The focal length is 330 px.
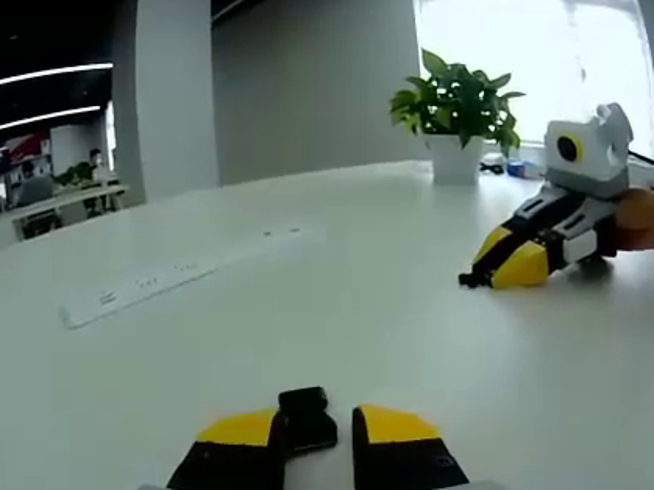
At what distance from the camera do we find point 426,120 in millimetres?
838

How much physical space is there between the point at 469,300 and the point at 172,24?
11.914ft

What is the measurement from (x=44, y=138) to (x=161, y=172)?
3109 millimetres

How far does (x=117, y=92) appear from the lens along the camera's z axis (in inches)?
108.17

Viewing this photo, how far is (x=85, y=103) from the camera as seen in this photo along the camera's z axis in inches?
156.32

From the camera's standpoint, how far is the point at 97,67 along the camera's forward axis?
3498mm

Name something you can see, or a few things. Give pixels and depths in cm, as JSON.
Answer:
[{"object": "socket", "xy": [308, 418], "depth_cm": 11.4}, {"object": "table", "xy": [264, 301], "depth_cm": 23.1}]

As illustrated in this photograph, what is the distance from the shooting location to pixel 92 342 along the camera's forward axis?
173 mm

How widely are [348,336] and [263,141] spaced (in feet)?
11.331

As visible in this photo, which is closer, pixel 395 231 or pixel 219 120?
pixel 395 231

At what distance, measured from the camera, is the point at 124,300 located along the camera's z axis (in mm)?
233

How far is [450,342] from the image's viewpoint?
0.571 ft

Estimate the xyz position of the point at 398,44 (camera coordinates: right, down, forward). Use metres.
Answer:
(0.581, -1.577, 2.221)

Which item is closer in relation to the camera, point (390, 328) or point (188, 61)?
point (390, 328)

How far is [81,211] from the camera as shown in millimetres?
2983

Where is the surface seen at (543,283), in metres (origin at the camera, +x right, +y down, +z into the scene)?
(0.186, 0.031, 0.238)

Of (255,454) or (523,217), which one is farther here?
(523,217)

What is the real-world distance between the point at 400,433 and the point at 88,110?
19.837ft
